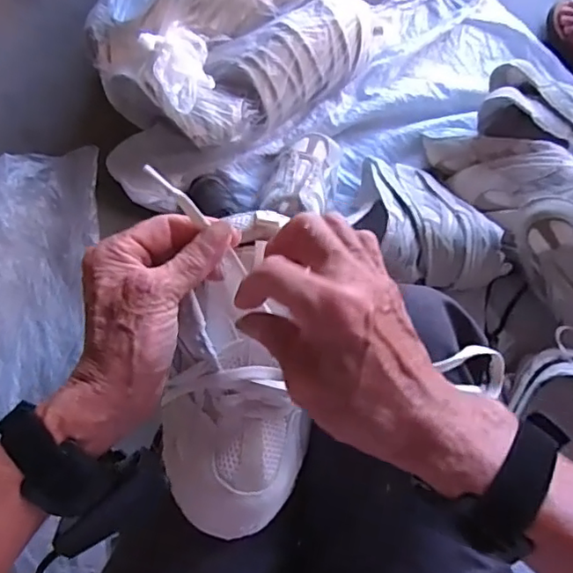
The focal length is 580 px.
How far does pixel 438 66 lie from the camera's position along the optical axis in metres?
1.099

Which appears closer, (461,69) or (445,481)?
(445,481)

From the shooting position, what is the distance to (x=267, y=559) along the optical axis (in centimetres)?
40.3

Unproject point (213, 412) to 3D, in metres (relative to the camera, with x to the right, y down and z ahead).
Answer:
(-0.051, 0.086, 0.394)

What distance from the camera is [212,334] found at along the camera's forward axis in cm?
39.9

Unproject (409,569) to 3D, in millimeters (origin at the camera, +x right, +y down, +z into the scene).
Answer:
(76, 179, 380)

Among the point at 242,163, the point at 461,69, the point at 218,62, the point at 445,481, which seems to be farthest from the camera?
the point at 461,69

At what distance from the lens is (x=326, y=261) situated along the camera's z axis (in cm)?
30.6

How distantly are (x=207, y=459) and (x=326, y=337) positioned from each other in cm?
15.6

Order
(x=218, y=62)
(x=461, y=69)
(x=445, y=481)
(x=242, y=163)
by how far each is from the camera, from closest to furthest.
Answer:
(x=445, y=481) → (x=218, y=62) → (x=242, y=163) → (x=461, y=69)

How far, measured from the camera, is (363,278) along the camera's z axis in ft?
0.983

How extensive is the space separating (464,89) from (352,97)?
21.2 cm

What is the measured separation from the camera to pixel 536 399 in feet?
2.916

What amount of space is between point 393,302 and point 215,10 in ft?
2.664

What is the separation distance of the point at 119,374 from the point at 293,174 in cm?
69.6

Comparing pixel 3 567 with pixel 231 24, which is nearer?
pixel 3 567

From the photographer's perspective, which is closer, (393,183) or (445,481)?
(445,481)

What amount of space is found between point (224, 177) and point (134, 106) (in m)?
0.194

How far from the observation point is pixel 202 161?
39.15 inches

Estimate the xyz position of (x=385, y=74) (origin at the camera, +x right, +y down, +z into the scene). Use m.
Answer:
(0.175, -0.385, 1.057)

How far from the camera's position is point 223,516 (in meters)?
0.381

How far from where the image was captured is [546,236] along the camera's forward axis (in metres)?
0.835

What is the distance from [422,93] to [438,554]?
83.8 cm
